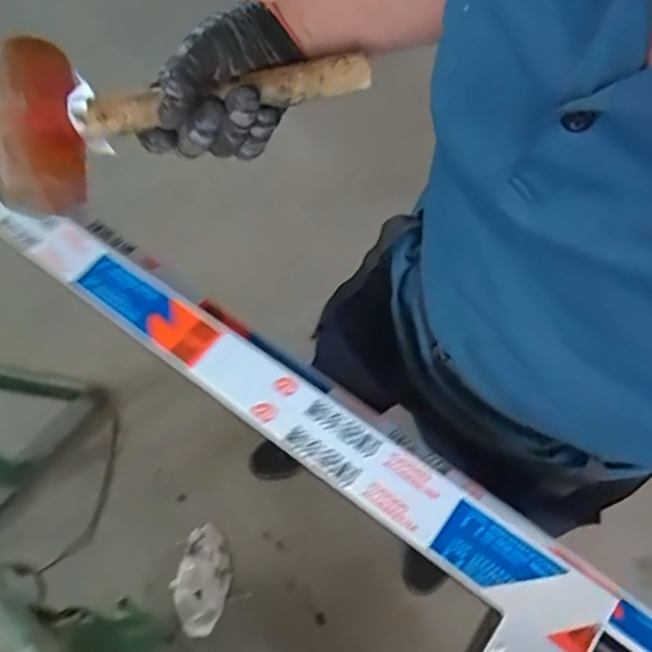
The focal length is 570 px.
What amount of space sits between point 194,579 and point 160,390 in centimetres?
48.1

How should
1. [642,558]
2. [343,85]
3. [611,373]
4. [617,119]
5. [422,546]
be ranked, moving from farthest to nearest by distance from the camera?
[642,558] > [343,85] > [422,546] > [611,373] > [617,119]

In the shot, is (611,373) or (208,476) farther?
(208,476)

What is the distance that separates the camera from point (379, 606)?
4.200 feet

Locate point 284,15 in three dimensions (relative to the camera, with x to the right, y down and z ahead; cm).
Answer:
(-3.2, -23.2, 43.2)

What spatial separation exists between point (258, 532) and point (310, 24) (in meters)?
1.134

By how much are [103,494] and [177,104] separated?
118.6 cm

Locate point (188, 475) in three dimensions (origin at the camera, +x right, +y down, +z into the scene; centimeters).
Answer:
(-33.8, 36.6, 138.7)

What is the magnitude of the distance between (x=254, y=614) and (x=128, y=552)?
1.036 ft

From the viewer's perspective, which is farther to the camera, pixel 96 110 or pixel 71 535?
pixel 71 535

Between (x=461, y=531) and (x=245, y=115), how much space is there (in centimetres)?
32.9

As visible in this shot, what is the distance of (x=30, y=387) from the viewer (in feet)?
4.273

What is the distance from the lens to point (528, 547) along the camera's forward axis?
379 millimetres

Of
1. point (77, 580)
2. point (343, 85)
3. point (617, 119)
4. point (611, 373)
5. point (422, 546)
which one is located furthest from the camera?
point (77, 580)

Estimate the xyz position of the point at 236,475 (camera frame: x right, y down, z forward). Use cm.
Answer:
(-21.9, 36.4, 138.4)

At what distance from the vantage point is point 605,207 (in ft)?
0.758

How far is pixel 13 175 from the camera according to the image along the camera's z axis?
392 millimetres

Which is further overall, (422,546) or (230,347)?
(230,347)

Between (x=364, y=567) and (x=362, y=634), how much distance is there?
0.139 m

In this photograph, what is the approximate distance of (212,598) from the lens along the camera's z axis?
124.5cm

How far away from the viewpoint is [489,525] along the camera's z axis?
389 millimetres

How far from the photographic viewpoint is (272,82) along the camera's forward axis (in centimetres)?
42.1

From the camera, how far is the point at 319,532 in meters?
1.293
